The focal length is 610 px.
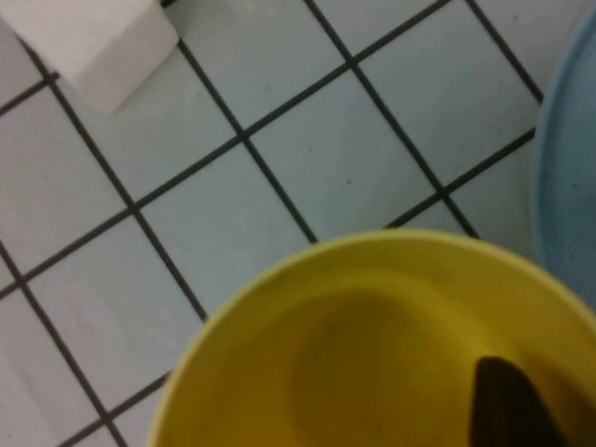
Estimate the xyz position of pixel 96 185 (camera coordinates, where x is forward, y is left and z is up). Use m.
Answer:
(0.229, 0.075, 0.014)

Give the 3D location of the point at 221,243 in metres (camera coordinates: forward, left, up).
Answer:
(0.224, 0.028, -0.007)

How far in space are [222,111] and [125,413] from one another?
0.382 feet

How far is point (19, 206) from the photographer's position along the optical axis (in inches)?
9.02

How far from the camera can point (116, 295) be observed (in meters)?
0.224

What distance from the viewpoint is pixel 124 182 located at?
0.754 ft

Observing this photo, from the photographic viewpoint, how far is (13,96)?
0.768 ft

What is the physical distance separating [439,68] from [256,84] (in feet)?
0.222

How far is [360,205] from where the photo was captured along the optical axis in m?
0.224

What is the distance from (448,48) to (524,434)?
6.76 inches

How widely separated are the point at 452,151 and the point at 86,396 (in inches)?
6.32

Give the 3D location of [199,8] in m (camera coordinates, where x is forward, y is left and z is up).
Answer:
(0.234, 0.037, 0.082)

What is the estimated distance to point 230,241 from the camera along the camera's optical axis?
0.224m

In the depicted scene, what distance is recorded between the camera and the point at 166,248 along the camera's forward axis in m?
0.227

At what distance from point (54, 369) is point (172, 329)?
4.5 cm

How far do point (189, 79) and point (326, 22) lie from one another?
0.056 m

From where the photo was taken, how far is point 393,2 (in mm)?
230

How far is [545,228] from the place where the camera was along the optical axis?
7.68 inches
